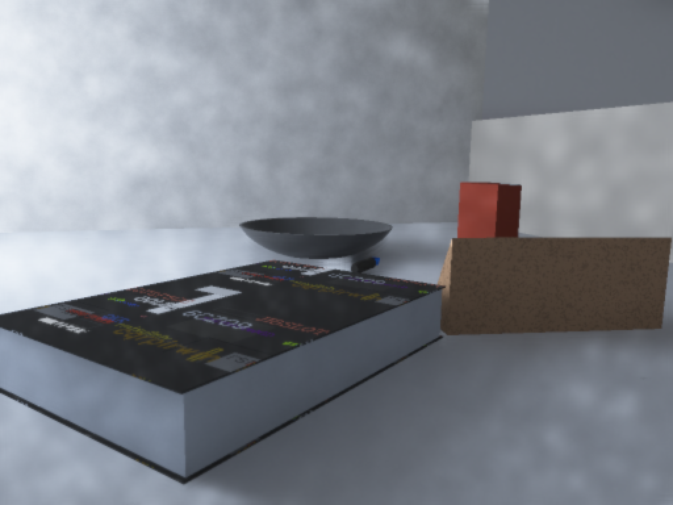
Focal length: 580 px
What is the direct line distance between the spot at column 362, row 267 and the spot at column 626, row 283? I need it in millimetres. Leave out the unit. 238
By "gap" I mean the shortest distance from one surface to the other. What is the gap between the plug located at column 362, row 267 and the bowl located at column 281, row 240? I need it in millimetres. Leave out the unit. 21
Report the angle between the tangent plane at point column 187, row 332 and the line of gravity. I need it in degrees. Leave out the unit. 90
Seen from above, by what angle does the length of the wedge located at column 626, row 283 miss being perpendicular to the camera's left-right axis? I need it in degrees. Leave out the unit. 81
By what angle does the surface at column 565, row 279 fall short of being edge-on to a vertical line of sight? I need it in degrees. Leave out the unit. 0
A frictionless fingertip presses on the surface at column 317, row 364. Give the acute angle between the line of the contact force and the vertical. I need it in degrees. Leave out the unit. 90
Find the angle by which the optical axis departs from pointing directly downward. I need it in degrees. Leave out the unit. 81
